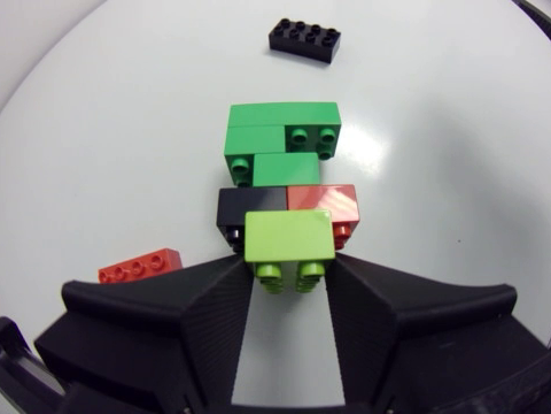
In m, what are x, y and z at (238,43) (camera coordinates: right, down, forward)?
(-0.041, -0.168, 0.230)

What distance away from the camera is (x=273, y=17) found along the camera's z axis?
240 mm

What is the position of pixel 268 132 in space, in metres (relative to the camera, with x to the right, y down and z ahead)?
(-0.004, -0.039, 0.134)

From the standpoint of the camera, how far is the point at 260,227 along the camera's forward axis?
0.094 metres

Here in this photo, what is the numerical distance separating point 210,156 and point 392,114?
15.1 centimetres

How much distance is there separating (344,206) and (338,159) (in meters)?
0.080

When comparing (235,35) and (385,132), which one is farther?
(235,35)

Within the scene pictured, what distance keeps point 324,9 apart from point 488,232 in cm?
29.2

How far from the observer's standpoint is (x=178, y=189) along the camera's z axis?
0.187 m

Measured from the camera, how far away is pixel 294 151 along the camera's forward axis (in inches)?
5.97

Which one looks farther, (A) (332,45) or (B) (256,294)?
(A) (332,45)

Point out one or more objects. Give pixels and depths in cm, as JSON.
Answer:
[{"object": "small green brick", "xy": [286, 168], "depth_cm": 12.4}, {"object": "larger green brick", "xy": [278, 131], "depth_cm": 13.4}, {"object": "separate black brick", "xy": [308, 40], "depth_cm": 19.8}, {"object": "loose red brick", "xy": [140, 267], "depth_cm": 14.9}, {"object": "lime brick", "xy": [289, 244], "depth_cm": 9.1}]

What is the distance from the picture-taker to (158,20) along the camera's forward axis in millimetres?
265

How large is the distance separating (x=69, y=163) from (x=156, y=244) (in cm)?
14.8

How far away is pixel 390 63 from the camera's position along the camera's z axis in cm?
20.8

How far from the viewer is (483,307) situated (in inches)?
1.40

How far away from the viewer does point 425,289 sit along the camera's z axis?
52mm
